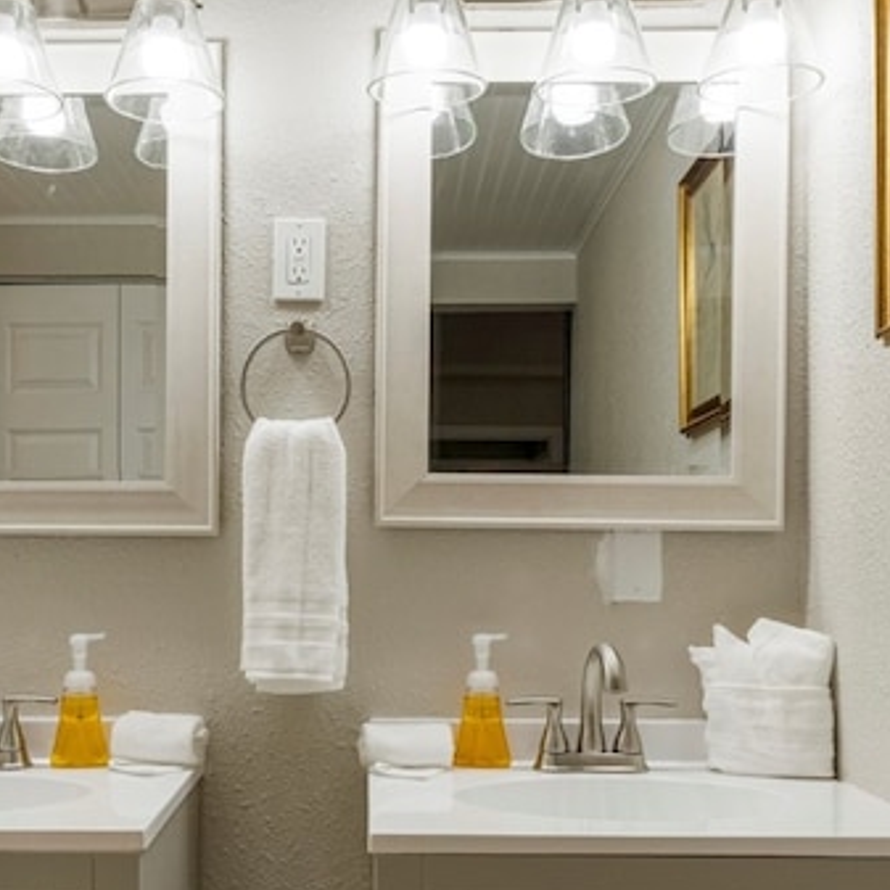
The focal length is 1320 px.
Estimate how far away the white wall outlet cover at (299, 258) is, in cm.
187.9
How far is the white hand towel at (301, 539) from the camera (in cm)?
175.0
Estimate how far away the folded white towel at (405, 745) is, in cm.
177.6
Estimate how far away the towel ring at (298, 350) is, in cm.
189.6
